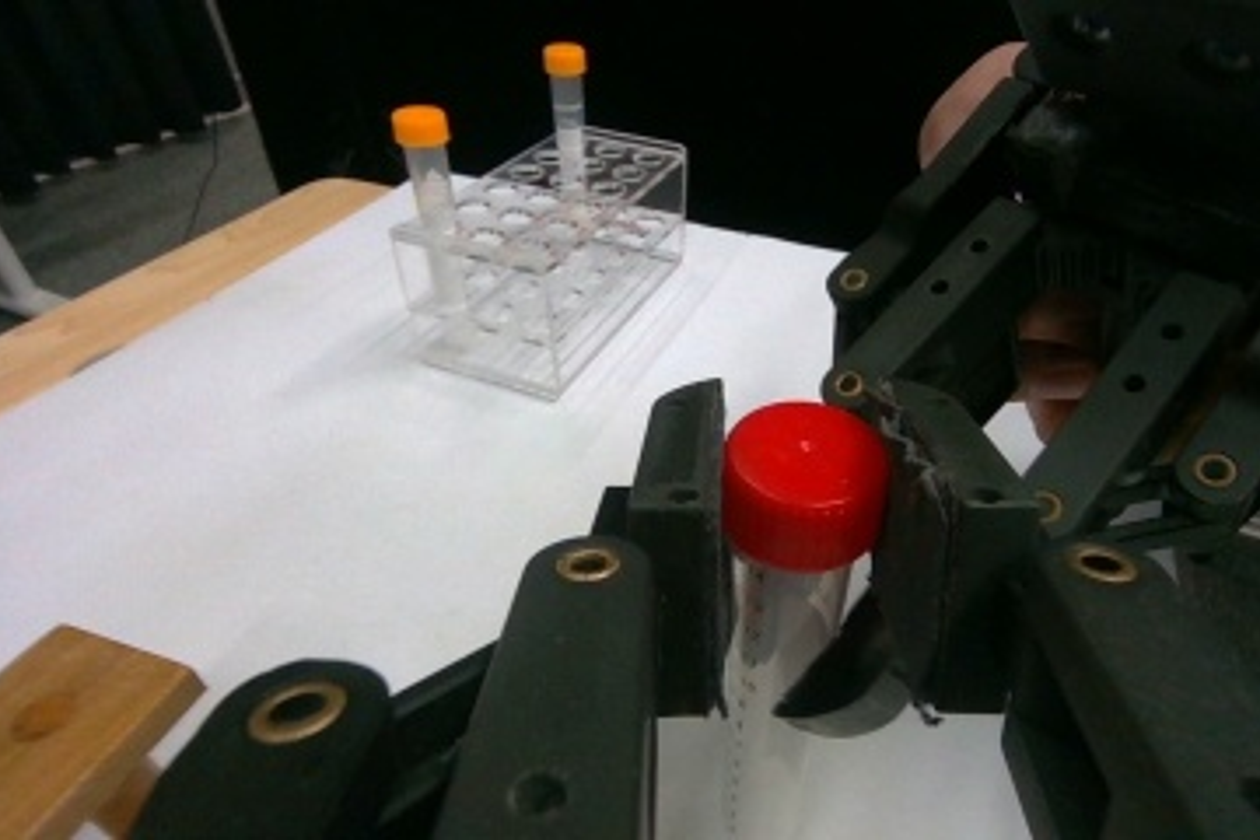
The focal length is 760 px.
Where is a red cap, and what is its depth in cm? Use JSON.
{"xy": [803, 453], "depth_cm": 8.5}
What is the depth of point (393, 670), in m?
0.252
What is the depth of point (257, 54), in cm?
122.9
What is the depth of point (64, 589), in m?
0.268
